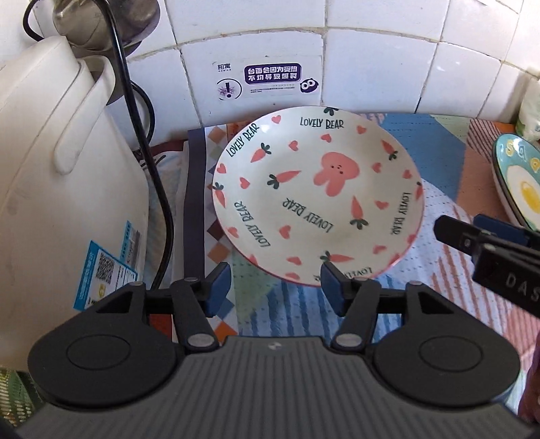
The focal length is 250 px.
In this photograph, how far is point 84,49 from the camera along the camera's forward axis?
119 millimetres

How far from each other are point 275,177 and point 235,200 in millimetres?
49

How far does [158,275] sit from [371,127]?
0.840 feet

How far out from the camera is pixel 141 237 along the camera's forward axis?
0.198 metres

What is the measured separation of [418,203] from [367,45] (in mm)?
177

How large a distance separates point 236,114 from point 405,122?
0.219 meters

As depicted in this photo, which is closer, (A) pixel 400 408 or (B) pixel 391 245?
(A) pixel 400 408

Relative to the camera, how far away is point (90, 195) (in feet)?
0.418

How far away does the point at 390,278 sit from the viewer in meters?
0.202

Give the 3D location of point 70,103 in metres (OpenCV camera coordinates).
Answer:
(-0.122, -0.064, 0.106)

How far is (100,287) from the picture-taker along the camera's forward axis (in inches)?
5.18

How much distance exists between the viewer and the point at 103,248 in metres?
0.139

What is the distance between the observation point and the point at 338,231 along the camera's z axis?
8.72 inches

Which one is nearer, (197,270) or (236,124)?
(197,270)

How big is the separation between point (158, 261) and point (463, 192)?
344 millimetres

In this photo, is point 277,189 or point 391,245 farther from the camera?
point 277,189

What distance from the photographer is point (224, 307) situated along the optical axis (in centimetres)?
19.6

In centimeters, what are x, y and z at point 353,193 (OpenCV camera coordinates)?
(7.9, -1.6, 24.0)

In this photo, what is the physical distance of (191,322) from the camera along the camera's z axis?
0.070 meters

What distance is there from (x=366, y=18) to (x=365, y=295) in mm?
257

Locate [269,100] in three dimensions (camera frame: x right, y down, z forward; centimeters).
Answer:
(-0.3, -12.8, 27.7)

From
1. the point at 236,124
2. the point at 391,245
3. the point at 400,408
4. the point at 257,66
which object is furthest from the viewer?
the point at 236,124

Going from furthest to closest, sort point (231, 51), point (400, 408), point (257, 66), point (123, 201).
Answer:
point (257, 66) → point (231, 51) → point (123, 201) → point (400, 408)
